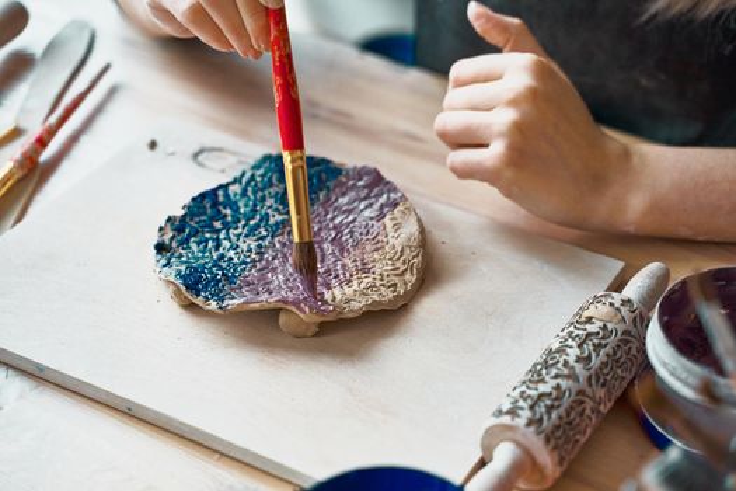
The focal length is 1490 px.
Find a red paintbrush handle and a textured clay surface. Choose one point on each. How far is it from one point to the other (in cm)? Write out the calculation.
Red paintbrush handle: pixel (285, 83), depth: about 72.7 cm
Textured clay surface: pixel (258, 244), depth: about 75.4 cm
Offset in the image plane: about 8.0 cm
Depth offset = 75.4 - 72.7 = 2.7 cm
Straight-line distance = sqrt(offset in the image plane^2 + depth offset^2) = sqrt(8.0^2 + 2.7^2) = 8.4 cm
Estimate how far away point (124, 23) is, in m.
0.975
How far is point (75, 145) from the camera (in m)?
0.870
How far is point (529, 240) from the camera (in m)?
0.777
